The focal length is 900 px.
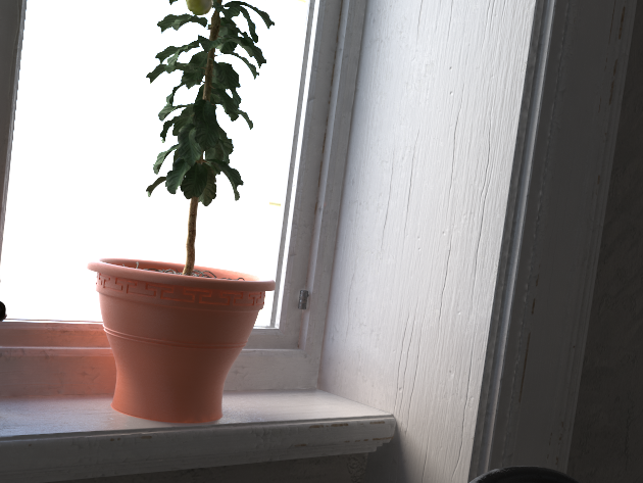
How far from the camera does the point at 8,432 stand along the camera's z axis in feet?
3.51

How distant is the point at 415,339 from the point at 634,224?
452 mm

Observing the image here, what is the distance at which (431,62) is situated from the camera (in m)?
1.49

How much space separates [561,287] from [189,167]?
0.60m

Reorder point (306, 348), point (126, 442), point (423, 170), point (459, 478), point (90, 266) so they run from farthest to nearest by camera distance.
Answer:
point (306, 348), point (423, 170), point (459, 478), point (90, 266), point (126, 442)

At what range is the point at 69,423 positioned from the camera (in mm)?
1152

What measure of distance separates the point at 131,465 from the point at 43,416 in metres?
0.13

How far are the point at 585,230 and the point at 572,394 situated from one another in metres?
0.27

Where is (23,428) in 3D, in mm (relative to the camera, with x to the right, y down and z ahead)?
(-366, 230, 1099)

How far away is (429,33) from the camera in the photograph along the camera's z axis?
1.50m

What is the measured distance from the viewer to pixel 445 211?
144 cm

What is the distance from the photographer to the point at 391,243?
59.9 inches

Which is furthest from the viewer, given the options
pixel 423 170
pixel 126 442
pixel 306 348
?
pixel 306 348

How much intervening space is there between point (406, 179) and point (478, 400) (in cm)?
39

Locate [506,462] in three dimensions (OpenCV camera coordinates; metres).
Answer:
(0.28, 0.34, 1.36)

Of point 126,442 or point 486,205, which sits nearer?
point 126,442

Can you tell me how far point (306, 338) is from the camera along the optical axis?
1.61 metres

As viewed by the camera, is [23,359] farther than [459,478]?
No

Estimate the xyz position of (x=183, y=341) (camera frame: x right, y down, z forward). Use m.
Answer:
(-0.19, 0.13, 1.20)

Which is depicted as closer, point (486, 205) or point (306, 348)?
point (486, 205)

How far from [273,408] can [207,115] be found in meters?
0.46

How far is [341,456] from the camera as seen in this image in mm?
1478

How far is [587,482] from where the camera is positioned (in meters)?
1.57
